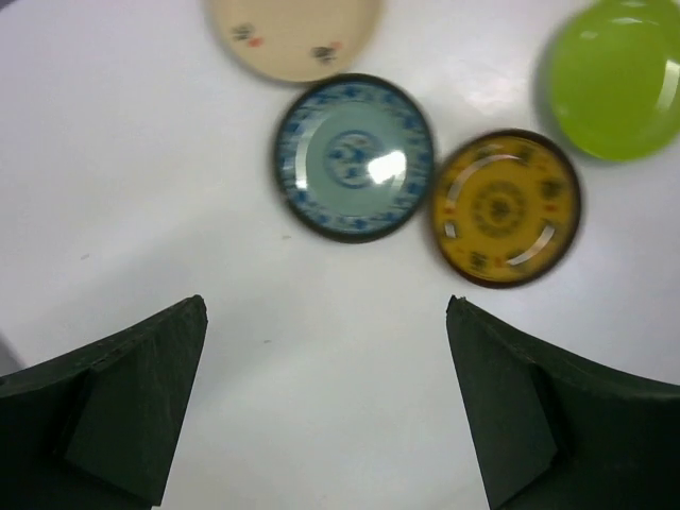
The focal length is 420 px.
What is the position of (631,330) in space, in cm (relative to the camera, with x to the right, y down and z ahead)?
(30.2, 7.9, 43.3)

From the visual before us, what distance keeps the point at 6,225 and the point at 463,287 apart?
437 mm

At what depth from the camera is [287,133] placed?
37.6 cm

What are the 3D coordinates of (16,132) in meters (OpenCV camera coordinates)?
(-0.294, -0.110, 0.370)

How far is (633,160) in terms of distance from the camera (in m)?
0.408

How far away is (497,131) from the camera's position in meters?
0.384

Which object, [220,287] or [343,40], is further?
[220,287]

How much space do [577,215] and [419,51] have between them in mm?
217

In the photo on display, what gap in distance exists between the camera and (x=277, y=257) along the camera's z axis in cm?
40.1

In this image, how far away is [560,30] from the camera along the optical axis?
0.386 metres

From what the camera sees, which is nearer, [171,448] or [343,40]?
[171,448]

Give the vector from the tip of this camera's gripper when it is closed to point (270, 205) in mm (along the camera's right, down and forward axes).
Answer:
(-63, -65, 244)

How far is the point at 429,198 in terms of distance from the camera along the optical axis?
397 mm

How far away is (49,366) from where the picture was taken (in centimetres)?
8.7

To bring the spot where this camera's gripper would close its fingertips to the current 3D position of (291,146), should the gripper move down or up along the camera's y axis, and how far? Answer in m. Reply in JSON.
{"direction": "up", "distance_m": 0.118}

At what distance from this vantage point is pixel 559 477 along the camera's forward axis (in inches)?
2.91

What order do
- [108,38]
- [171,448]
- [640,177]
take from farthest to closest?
[640,177] → [108,38] → [171,448]

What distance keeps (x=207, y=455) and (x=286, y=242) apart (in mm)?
235

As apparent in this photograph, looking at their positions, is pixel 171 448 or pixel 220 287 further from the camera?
pixel 220 287

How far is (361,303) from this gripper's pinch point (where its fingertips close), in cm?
26.6

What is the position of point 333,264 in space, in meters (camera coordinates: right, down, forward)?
(-0.011, 0.008, 0.405)

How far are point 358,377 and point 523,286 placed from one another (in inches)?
7.51

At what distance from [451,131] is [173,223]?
276mm

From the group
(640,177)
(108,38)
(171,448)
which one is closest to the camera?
(171,448)

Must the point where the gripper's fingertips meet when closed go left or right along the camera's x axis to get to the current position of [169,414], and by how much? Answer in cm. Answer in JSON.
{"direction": "left", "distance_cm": 4.3}

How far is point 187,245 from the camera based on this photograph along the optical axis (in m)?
0.394

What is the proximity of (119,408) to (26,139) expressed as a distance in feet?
1.282
